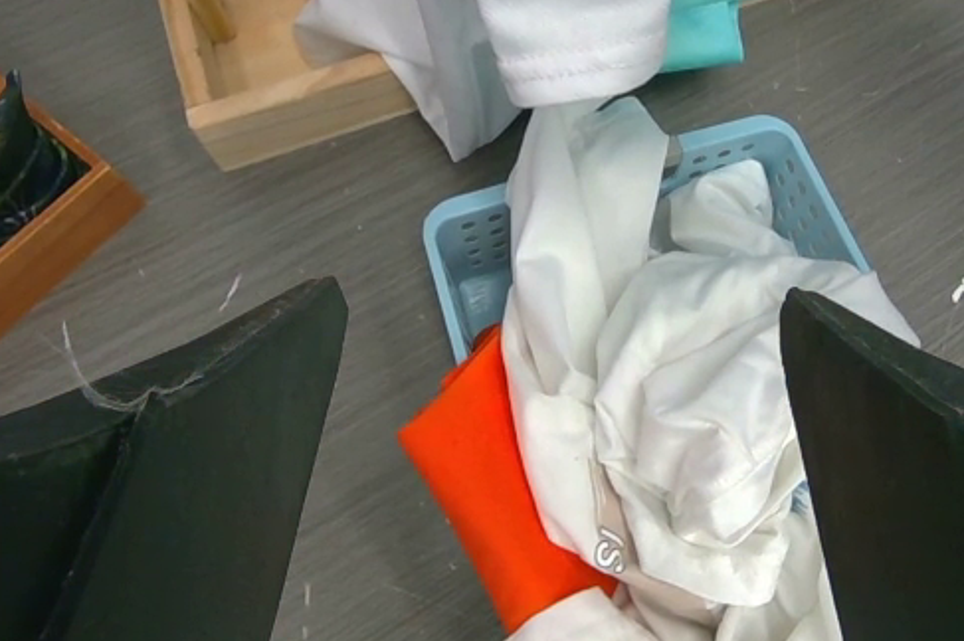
Looking at the image, how far left or right of the fingertips is the t-shirt at <721, 388> in cm? 6.1 centimeters to the right, roughly.
Looking at the image, how far left or right of the fingertips is the orange garment at <495, 497> in cm? 2.9 centimeters to the left, roughly.
how much further does the gripper need to advance to be level with the orange garment at <495, 497>
(Unit: cm) Roughly 2.9 centimeters.
How far is the t-shirt at <721, 388> beyond where the jaws currently end, along the gripper axis in cm? Approx. 5.9 centimeters.
